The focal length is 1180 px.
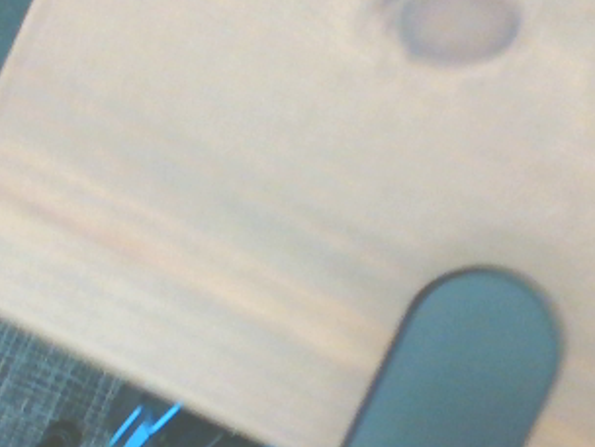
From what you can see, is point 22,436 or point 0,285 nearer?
point 0,285

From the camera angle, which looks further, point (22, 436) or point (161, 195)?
point (22, 436)

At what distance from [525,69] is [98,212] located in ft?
0.35

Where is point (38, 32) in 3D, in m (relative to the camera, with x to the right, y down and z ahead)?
(-0.063, -0.046, 0.287)

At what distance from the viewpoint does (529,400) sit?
0.27 metres

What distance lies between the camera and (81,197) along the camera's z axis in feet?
0.93

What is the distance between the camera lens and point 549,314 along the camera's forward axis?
27.1cm

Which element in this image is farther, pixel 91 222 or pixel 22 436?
pixel 22 436

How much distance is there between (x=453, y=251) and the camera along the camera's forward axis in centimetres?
28.4

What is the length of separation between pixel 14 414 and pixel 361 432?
817 mm

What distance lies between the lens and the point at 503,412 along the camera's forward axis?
27.0cm

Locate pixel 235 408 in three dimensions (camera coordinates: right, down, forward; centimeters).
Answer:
(-1.5, 4.4, 28.2)

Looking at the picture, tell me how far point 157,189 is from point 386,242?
56 millimetres

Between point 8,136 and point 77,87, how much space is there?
0.067ft

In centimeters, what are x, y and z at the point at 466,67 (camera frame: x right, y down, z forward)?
(4.0, -3.7, 28.6)

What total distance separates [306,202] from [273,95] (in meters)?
0.03

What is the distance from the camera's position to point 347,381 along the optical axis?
11.12 inches

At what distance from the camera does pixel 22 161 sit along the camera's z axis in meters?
0.28

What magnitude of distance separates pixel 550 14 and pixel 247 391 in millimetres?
115

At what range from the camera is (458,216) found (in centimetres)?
28.5

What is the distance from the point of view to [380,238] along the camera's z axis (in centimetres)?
28.4
